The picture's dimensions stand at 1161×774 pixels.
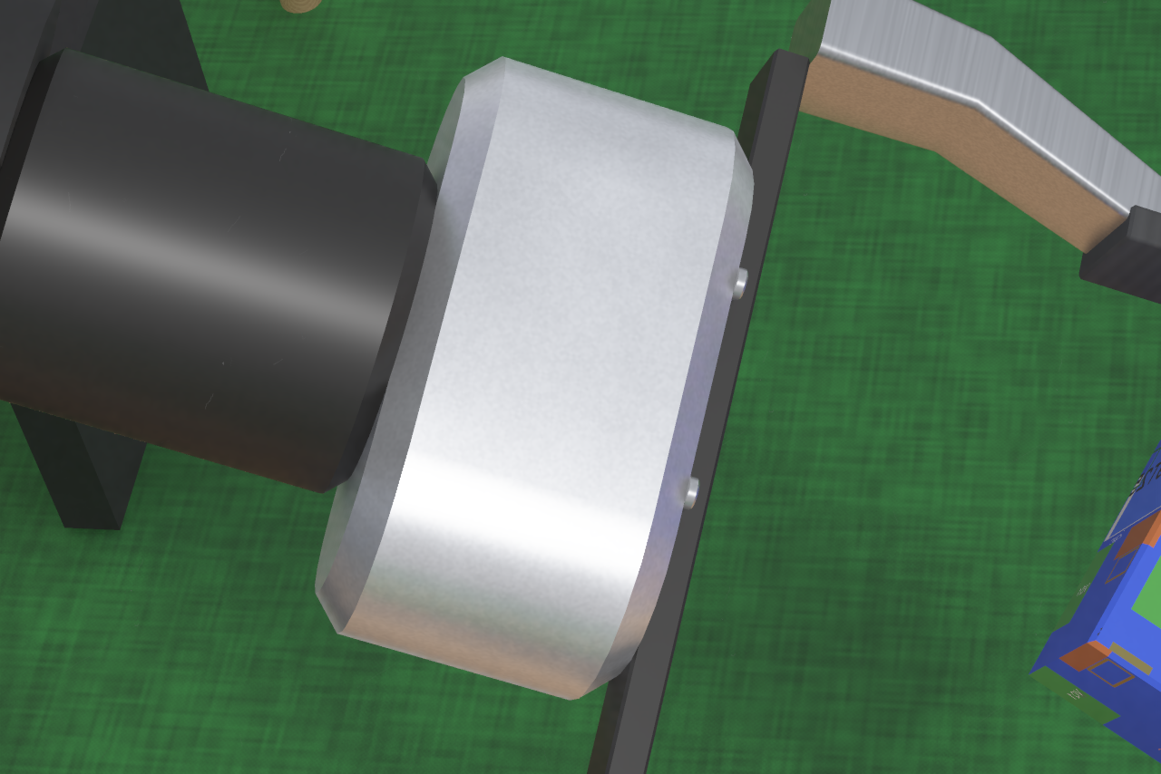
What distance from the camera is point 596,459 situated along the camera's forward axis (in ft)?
1.52

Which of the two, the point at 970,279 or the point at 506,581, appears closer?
the point at 506,581

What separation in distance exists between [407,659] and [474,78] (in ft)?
4.09

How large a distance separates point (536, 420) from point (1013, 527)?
1278mm

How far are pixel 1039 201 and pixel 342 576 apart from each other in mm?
136

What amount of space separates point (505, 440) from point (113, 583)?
1.34 meters

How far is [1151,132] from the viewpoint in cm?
188.6

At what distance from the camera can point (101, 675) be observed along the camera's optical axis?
1.74m

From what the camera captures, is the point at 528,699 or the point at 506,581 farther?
the point at 528,699

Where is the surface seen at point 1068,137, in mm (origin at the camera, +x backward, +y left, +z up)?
(-511, -78, 40)

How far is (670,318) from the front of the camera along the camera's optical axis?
472mm

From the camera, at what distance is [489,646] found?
46.7 centimetres

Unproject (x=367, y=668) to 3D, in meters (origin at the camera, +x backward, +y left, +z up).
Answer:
(-1.717, 0.114, -0.151)

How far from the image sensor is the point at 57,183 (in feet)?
1.49

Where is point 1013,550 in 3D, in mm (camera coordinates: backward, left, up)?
(-1706, -231, -87)

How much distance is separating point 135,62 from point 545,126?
1.35 meters

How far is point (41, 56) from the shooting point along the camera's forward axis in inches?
18.70

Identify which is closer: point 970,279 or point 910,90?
point 910,90

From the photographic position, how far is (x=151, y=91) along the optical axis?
1.537 feet

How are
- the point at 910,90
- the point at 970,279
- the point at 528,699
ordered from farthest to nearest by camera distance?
the point at 970,279, the point at 528,699, the point at 910,90

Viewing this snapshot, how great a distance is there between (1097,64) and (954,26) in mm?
1446

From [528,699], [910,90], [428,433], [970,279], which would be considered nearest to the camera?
[428,433]

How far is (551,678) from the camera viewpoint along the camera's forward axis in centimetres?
47.3
